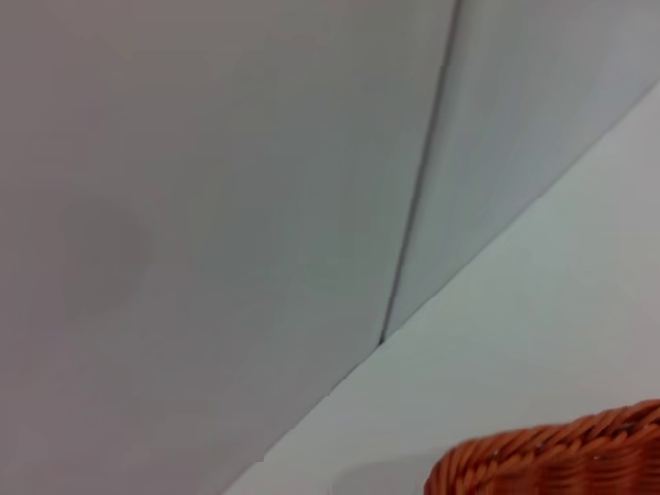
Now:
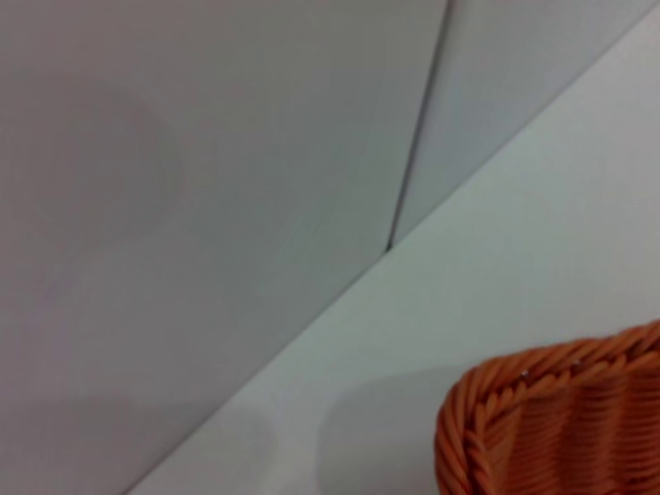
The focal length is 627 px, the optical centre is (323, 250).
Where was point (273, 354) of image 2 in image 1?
[280, 435]
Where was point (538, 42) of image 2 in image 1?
[508, 168]
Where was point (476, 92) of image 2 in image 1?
[456, 209]
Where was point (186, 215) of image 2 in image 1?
[224, 314]
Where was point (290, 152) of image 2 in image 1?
[305, 263]
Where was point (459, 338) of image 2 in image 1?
[446, 423]
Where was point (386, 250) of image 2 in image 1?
[379, 343]
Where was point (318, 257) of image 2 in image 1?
[322, 348]
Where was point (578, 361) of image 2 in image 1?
[540, 444]
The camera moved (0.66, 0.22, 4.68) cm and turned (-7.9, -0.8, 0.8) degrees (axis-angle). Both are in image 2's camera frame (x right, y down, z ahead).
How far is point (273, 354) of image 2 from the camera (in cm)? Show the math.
Match in image 1: (280, 435)
Lens distortion: small
Without the rotation = (280, 435) rotated by (7.9, 0.8, -0.8) degrees = (292, 345)
Disparity in x = 292 - 273 = 19 px
Pixels from centre = 292 - 323 = -31 px
Depth = (focal length * move right - pixels from centre * move ahead) / disparity = (627 * 0.66 - (-31) * 4.68) / 19 = (413.82 - (-145.08)) / 19 = 558.9 / 19 = 29.4 cm
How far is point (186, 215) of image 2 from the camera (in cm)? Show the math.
Match in image 1: (224, 314)
Lens distortion: small
Without the rotation = (224, 314) rotated by (7.9, 0.8, -0.8) degrees = (234, 229)
Disparity in x = 234 - 186 = 48 px
Pixels from centre = 234 - 323 = -89 px
Depth = (focal length * move right - pixels from centre * move ahead) / disparity = (627 * 0.66 - (-89) * 4.68) / 48 = (413.82 - (-416.52)) / 48 = 830.34 / 48 = 17.3 cm
